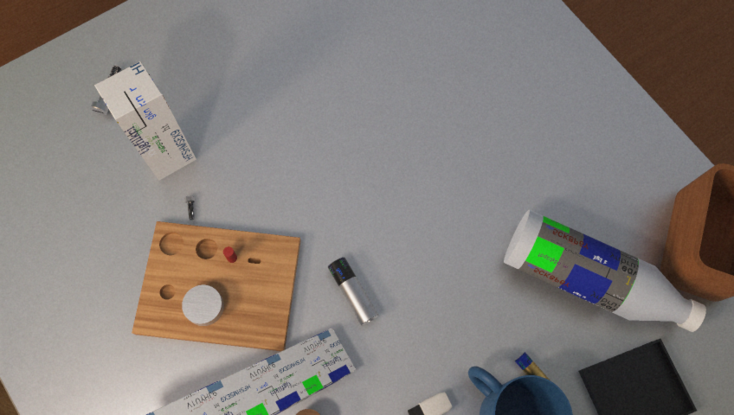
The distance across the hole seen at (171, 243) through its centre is 25 millimetres.
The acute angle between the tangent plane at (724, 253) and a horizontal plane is 0°.
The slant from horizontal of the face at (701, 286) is 90°.
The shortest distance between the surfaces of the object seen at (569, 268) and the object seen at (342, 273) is 141 millimetres.
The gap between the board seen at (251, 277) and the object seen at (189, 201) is 8 millimetres.
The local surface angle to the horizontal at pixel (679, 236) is 90°.
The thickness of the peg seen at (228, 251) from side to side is 10 millimetres.
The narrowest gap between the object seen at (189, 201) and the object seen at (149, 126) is 34 millimetres.
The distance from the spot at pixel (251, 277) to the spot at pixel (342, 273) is 94 millimetres.
